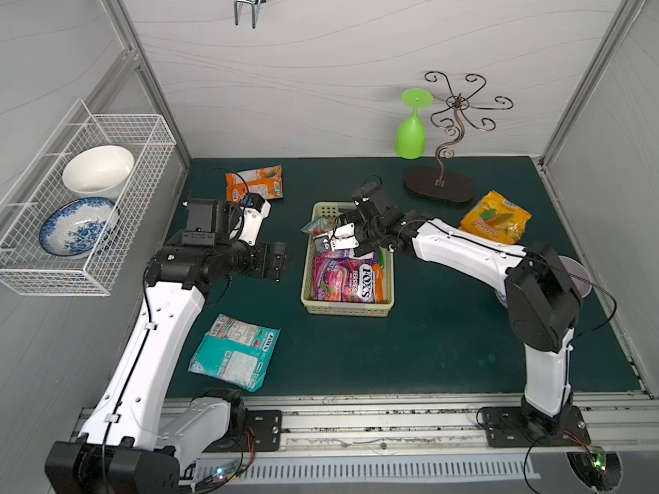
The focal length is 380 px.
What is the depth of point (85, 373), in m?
0.784
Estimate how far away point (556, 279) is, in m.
0.522
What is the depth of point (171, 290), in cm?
47.9
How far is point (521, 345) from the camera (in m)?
0.544
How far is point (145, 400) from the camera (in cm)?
40.3
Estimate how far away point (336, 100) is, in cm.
111.5
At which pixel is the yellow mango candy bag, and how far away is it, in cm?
(495, 216), 104.9 cm
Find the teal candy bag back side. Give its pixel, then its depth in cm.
(237, 351), 83.0 cm
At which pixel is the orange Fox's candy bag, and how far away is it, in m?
(266, 181), 1.163 m
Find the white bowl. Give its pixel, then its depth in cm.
(100, 171), 73.0 cm
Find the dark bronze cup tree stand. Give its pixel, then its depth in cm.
(455, 113), 95.9 cm
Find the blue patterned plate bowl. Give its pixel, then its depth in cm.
(84, 222), 66.8 cm
